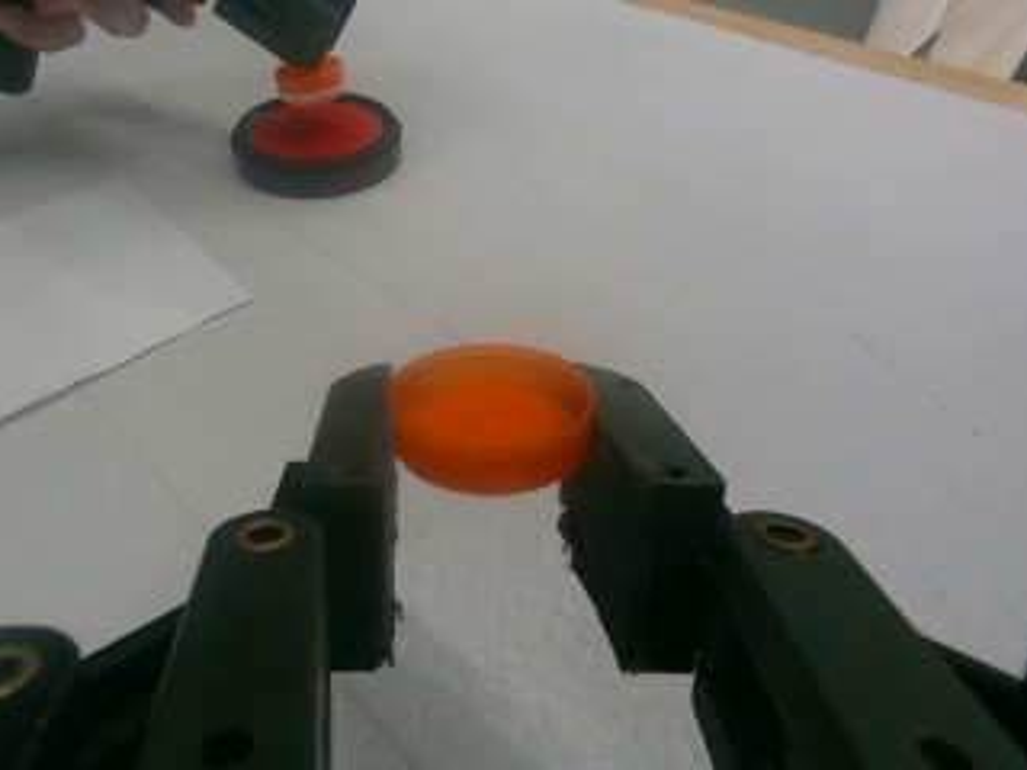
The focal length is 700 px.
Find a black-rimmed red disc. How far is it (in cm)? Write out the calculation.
Pixel: (319, 152)
Edges: (236, 154), (399, 140)
Apparent size = sqrt((399 - 236)^2 + (154 - 140)^2) = 164 px
Physical size ≈ 6.3 cm
Depth = focal length * physical size / apparent size = 700 * 6.3 / 164 = 26.9 cm
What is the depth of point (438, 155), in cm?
29.0
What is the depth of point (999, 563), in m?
0.156
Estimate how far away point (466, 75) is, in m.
0.347
